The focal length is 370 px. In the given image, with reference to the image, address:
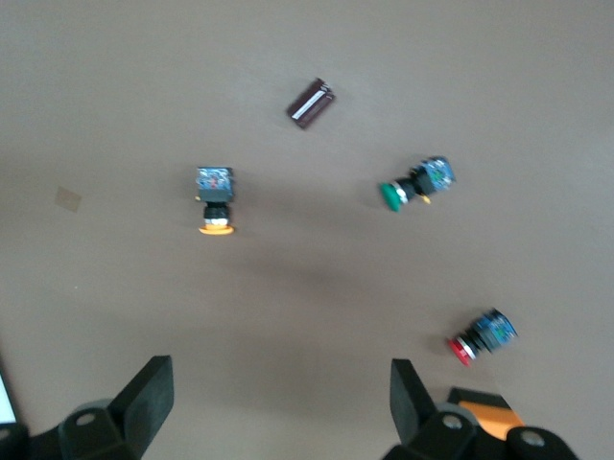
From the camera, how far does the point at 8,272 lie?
475 mm

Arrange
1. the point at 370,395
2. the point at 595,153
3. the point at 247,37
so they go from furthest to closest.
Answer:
the point at 370,395, the point at 595,153, the point at 247,37

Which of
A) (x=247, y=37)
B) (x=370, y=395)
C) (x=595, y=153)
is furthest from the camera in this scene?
(x=370, y=395)

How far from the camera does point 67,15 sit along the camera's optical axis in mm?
405

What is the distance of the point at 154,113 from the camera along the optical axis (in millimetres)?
429

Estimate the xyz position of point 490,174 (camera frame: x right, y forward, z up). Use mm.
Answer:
(218, 444, 68)

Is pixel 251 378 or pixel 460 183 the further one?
pixel 251 378

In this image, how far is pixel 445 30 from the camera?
16.00 inches

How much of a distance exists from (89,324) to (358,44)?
0.488 metres

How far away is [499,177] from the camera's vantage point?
445 millimetres

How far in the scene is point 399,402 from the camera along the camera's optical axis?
0.437ft

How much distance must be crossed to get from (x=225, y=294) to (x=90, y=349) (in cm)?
20.5

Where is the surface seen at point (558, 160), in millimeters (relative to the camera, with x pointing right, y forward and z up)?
(298, 440, 85)

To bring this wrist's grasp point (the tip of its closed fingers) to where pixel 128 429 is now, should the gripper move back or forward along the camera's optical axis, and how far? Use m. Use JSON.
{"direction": "back", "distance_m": 0.049}

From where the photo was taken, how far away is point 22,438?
104 mm

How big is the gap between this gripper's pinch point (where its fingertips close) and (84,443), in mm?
83

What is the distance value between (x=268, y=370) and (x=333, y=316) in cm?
11.9

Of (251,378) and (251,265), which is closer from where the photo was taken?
(251,265)

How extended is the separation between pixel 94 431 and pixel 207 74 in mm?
397

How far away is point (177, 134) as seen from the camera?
43.4 cm

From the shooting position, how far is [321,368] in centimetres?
50.6

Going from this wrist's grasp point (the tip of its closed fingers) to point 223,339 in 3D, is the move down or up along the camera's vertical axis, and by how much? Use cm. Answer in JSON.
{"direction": "down", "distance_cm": 8.5}

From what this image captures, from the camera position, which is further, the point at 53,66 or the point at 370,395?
the point at 370,395

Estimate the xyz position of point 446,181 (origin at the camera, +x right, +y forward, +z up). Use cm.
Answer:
(15.5, 41.9, 5.7)

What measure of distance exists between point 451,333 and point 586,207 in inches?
8.99

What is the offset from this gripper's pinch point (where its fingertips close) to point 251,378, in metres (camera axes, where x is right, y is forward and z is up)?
(-0.069, 0.346, -0.142)

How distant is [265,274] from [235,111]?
20.1cm
